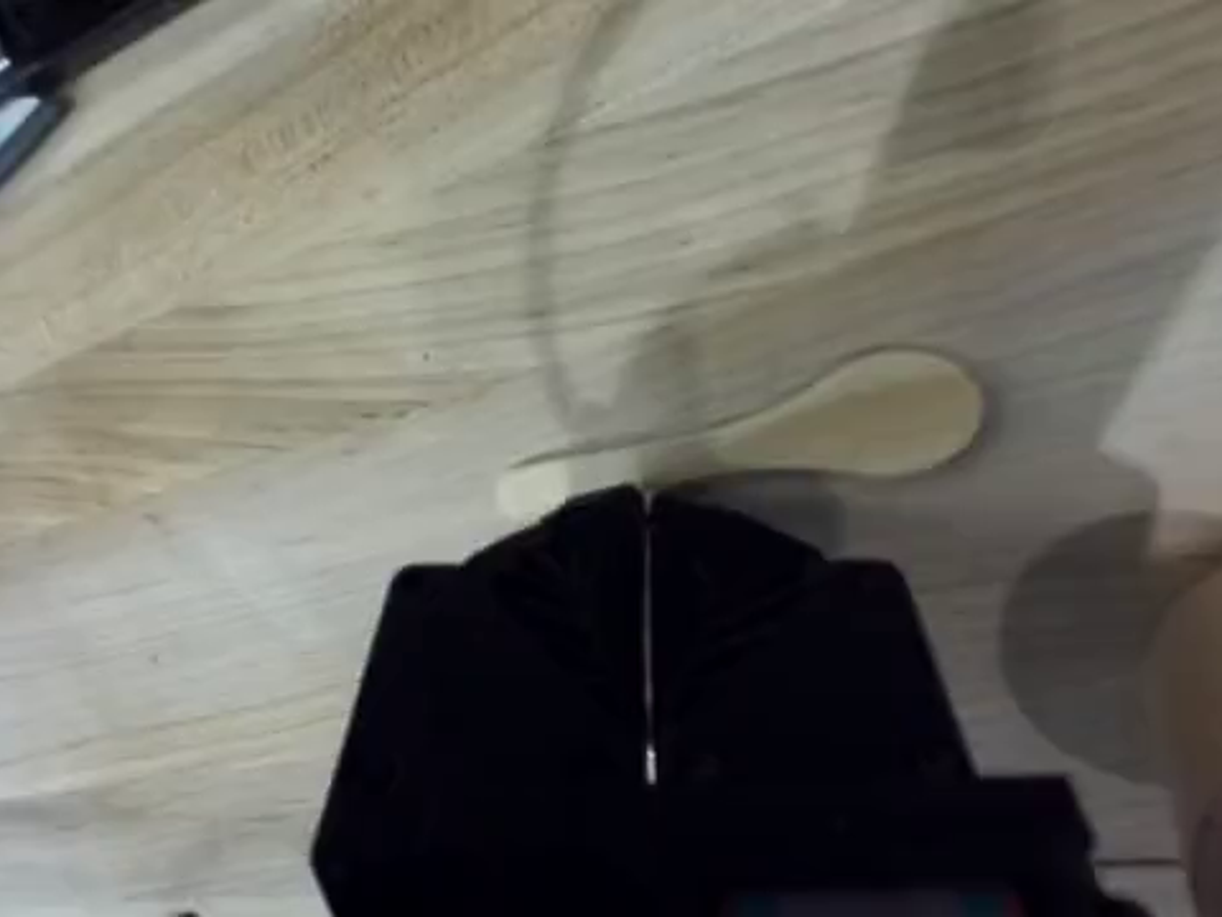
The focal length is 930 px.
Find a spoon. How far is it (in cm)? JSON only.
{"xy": [869, 421], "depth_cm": 19.0}
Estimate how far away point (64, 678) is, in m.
0.31
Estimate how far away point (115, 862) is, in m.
0.33
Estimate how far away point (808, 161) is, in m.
0.18
